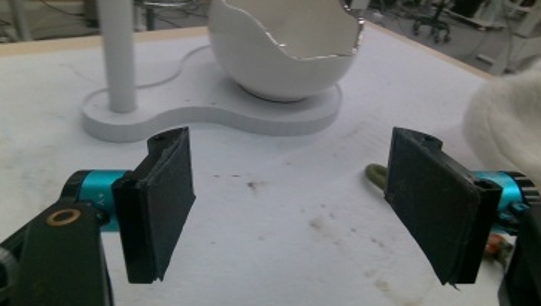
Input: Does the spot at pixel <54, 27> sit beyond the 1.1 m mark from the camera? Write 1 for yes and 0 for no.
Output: 1
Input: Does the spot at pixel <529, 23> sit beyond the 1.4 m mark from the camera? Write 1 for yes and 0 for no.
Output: 1
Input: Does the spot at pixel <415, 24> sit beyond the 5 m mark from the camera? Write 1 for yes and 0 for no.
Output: 0
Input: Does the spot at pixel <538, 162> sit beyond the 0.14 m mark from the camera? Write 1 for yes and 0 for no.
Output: 1
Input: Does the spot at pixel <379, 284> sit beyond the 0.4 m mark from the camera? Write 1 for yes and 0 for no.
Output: 0
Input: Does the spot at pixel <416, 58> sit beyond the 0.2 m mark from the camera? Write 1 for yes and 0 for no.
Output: 1
